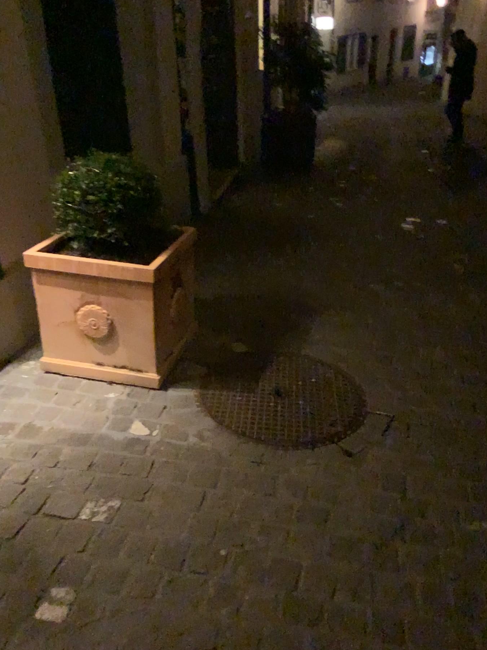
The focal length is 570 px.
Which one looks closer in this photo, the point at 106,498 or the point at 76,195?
the point at 106,498

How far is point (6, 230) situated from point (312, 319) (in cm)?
159

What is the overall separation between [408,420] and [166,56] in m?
3.07

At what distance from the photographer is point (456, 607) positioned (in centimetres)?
153

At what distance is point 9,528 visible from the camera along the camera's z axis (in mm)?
1745

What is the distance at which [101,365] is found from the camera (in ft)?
8.06

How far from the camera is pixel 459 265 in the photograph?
12.7 ft

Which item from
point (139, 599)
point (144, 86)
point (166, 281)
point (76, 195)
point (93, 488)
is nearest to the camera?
point (139, 599)

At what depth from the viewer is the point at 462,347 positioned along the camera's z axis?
2.82 m

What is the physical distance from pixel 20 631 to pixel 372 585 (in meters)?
0.92

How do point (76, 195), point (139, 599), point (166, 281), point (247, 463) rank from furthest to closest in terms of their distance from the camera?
point (166, 281) > point (76, 195) > point (247, 463) > point (139, 599)

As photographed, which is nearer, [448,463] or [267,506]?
[267,506]

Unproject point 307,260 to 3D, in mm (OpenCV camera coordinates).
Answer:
(444, -450, 3963)

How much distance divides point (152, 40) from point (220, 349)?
2418 millimetres

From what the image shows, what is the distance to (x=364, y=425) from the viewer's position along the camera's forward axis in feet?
7.44

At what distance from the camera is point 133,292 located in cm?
232

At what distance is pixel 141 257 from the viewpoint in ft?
7.43

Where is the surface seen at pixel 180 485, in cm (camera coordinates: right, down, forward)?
(-21, 54, 193)

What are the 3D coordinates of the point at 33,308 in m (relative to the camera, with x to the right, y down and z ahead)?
(-0.97, -0.07, 2.64)

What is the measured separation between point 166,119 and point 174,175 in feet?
1.35

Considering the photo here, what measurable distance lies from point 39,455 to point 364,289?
2.15 metres

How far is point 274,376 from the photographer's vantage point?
259 cm

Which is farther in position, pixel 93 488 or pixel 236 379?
pixel 236 379
